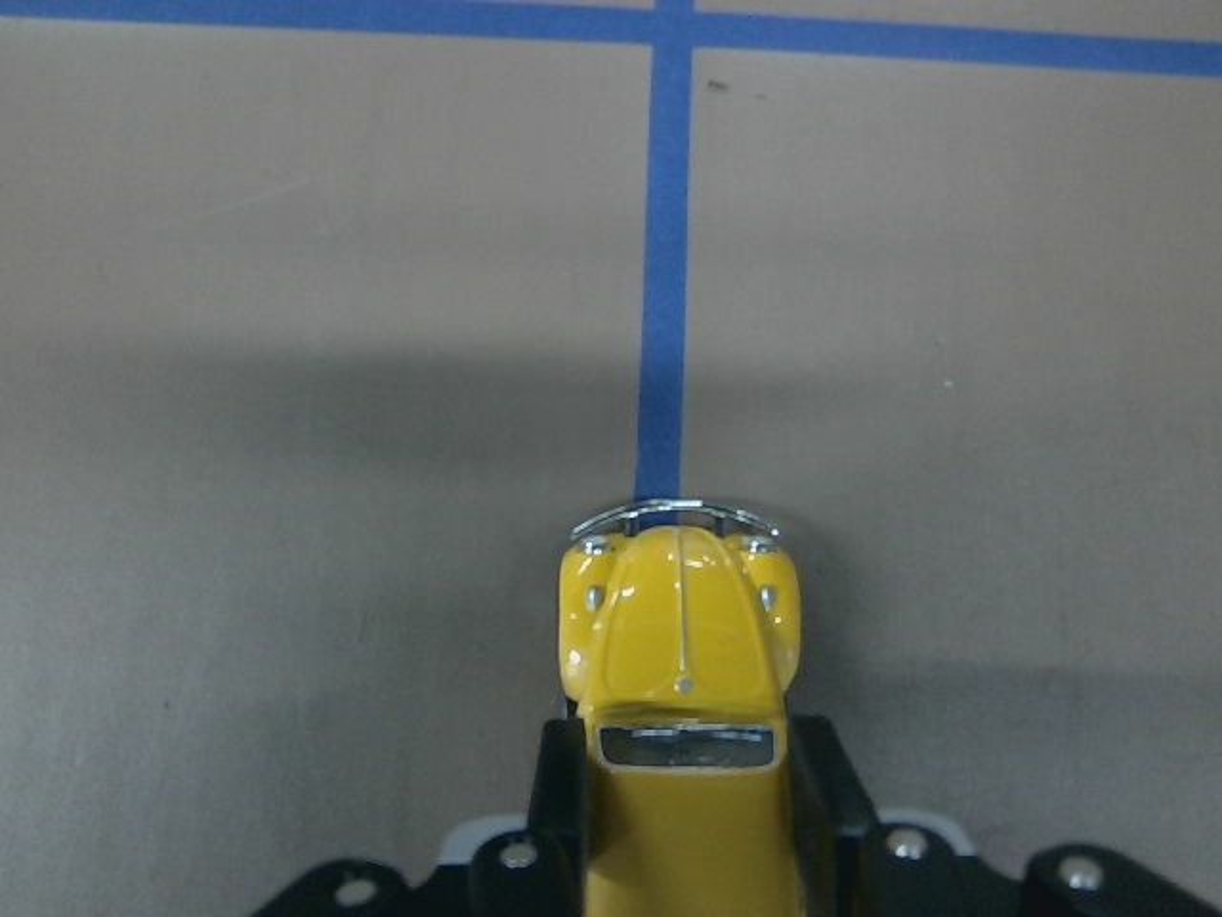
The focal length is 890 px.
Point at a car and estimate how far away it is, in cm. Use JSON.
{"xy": [680, 602], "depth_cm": 15.0}
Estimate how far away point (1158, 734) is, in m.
0.188
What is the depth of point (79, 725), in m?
0.184
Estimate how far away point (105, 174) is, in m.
0.209
